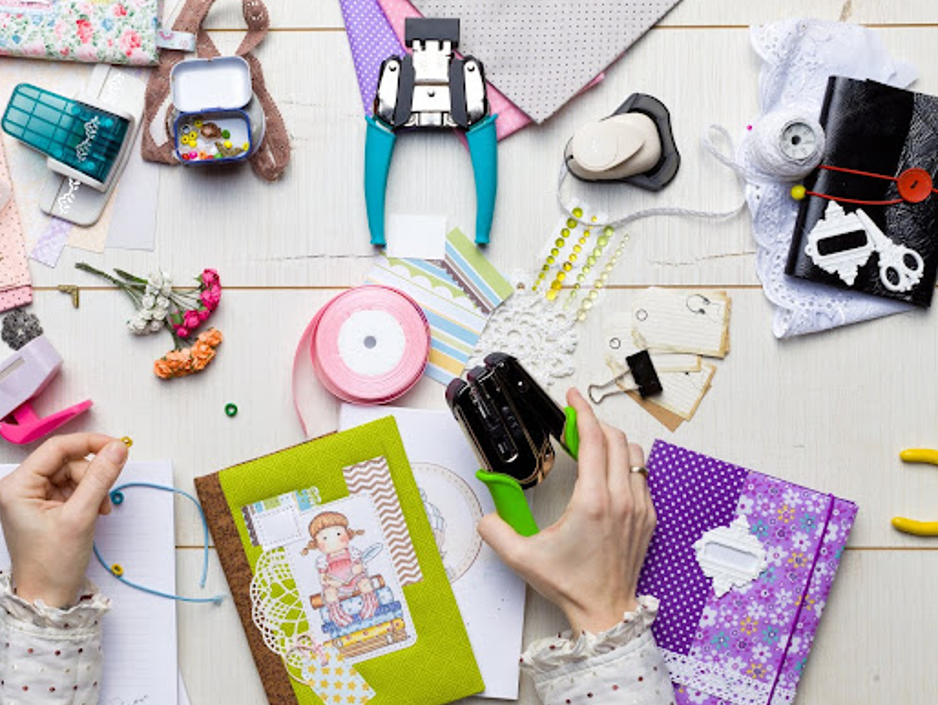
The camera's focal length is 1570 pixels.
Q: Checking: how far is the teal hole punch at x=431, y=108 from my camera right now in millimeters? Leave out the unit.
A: 1078
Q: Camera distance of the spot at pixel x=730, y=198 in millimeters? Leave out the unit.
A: 1092
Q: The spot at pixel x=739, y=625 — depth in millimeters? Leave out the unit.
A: 1068
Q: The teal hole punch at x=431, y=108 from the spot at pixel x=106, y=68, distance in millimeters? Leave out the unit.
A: 230
